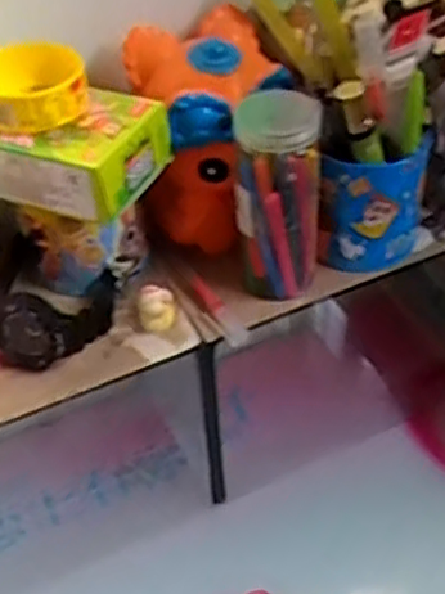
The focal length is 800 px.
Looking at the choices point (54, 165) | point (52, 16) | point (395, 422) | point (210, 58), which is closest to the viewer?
point (54, 165)

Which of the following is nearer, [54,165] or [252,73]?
[54,165]

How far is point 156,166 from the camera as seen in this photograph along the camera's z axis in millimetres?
526

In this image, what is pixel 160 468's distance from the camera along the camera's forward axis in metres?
0.72

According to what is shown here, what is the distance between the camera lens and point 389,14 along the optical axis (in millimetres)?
525

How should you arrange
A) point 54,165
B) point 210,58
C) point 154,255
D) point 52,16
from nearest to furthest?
point 54,165
point 210,58
point 154,255
point 52,16

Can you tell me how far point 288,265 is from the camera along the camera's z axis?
55.0 centimetres

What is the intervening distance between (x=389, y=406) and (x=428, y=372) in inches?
2.48

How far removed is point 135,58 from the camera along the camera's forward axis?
0.54 meters

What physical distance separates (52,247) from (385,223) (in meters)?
0.23

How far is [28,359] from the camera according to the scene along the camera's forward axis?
1.712 ft

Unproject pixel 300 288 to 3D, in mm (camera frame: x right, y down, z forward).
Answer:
(56, -6, 574)

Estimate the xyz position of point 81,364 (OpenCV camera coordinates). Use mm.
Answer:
(-93, 45, 533)

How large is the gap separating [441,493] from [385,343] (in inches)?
5.91

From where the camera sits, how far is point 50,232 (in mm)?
545

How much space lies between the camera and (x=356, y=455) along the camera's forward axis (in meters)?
0.74

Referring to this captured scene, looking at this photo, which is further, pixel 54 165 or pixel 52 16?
pixel 52 16

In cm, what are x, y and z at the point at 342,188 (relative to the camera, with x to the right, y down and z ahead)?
(8.2, -7.4, 54.7)

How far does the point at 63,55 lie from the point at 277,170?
0.15m

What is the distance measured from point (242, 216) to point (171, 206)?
0.248 feet

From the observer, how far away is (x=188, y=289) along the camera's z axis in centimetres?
58.1

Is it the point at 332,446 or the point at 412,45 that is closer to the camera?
the point at 412,45

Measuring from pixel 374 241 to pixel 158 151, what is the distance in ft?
0.55
